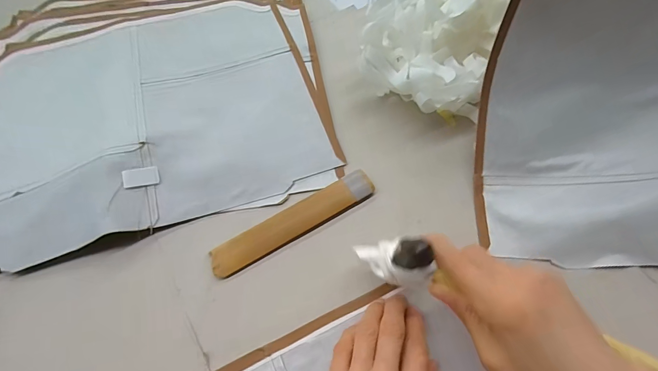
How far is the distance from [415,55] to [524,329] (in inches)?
11.21

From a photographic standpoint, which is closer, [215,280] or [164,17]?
[215,280]

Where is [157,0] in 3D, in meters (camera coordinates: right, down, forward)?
(-0.252, -0.271, 0.504)

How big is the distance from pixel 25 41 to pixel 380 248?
0.559m

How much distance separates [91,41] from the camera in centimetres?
46.4

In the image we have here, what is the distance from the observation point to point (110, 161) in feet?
1.162

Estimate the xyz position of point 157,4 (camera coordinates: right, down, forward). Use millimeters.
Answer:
(-249, -263, 498)

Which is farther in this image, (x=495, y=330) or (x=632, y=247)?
(x=632, y=247)

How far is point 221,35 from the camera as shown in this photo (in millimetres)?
460

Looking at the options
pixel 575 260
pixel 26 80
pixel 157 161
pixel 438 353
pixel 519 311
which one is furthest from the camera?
pixel 26 80

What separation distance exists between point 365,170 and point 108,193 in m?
0.259

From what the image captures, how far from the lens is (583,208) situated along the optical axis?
1.023 ft

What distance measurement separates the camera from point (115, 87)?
407 millimetres

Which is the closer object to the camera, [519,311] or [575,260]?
[519,311]

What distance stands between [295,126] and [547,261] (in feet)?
0.934

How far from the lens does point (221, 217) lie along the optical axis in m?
0.347

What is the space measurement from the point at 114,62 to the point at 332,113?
0.286 metres

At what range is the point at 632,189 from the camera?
0.997 ft

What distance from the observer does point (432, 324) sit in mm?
288

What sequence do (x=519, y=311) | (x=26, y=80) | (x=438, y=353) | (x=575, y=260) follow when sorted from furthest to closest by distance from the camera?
(x=26, y=80)
(x=575, y=260)
(x=438, y=353)
(x=519, y=311)

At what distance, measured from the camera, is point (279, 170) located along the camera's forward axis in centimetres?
36.7

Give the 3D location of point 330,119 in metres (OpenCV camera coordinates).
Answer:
(0.001, -0.076, 0.396)

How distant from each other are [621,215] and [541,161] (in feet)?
0.263
